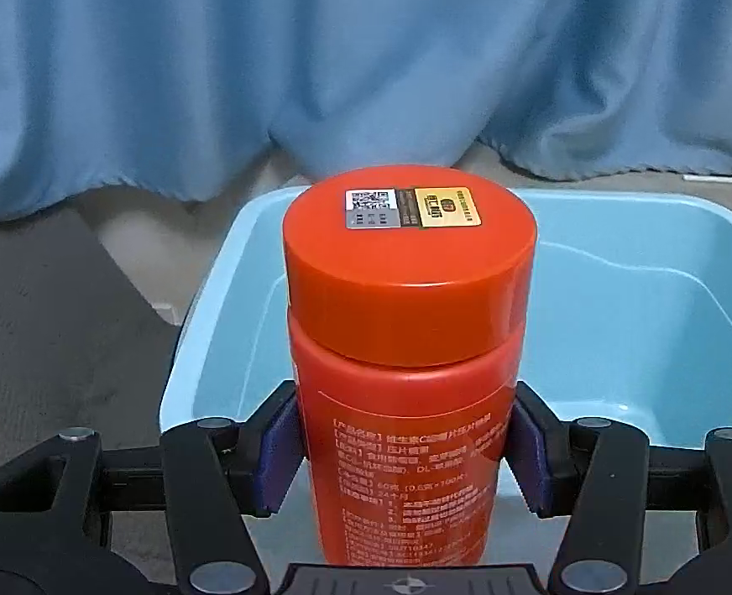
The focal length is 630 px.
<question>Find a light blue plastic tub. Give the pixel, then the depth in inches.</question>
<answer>(688, 302), 15.1 inches</answer>
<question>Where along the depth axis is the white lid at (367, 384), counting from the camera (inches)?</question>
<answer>No white lid in view</answer>
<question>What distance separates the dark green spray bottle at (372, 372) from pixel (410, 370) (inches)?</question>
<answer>Not in view</answer>
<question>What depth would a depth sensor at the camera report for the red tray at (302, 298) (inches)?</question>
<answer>Not in frame</answer>
